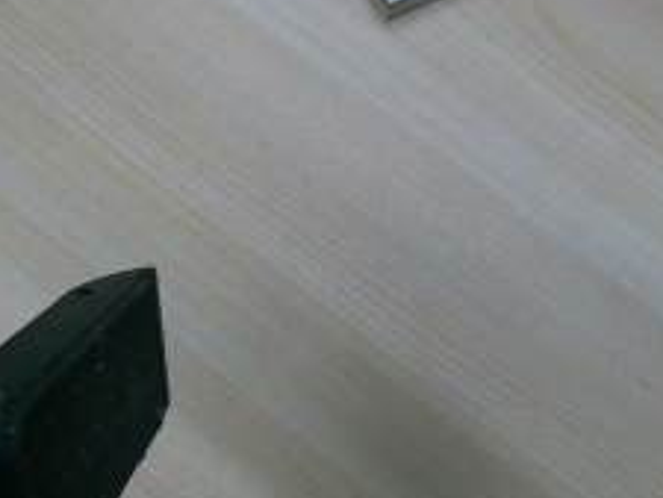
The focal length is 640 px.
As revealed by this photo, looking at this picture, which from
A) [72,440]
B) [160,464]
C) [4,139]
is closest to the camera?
[72,440]

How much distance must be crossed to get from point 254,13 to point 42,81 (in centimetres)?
6.1

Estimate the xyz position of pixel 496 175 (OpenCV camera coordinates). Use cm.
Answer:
(4.5, -2.0, 17.2)

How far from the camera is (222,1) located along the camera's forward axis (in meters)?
0.187

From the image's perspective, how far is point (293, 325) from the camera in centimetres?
16.2

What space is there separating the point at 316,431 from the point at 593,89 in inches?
4.79

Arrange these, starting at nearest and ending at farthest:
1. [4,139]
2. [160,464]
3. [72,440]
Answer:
[72,440]
[160,464]
[4,139]

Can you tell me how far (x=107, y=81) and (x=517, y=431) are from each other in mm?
143

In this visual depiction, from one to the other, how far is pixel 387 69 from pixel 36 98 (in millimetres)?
96

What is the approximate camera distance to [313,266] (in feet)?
0.545

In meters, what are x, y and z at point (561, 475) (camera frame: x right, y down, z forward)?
(0.057, 0.056, 0.152)

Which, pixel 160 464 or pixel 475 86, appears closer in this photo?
pixel 160 464

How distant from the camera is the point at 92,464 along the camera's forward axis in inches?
2.98

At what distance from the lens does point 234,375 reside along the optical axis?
0.523ft

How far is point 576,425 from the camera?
0.509 ft

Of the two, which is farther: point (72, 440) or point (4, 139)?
point (4, 139)

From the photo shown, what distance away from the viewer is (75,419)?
2.84 inches

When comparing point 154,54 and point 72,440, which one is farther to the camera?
point 154,54

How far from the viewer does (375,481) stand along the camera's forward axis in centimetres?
15.3

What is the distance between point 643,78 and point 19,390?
178 mm

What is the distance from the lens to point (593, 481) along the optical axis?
15.2cm

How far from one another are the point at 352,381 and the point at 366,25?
0.101 m

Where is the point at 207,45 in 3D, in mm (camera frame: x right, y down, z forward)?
(-34, -57, 183)
